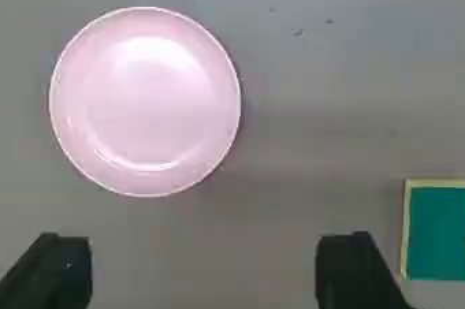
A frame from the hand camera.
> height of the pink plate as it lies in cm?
1.7
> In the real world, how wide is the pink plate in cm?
19.9
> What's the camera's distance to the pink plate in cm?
56.5
